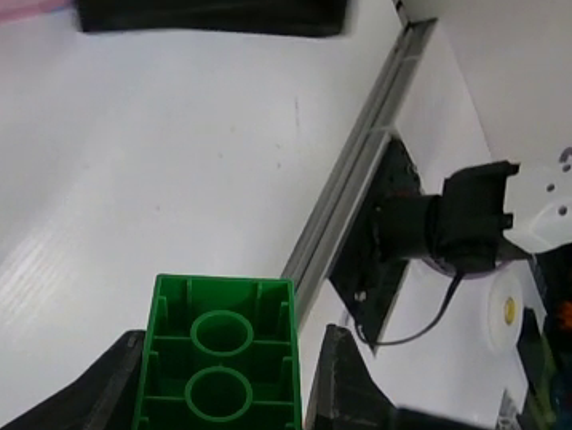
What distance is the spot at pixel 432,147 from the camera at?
Approx. 758 mm

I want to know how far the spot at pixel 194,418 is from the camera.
Approx. 116 mm

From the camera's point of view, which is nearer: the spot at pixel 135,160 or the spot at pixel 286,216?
The spot at pixel 135,160

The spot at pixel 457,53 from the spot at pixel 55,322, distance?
Approx. 628 mm

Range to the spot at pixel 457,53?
Approx. 811 mm

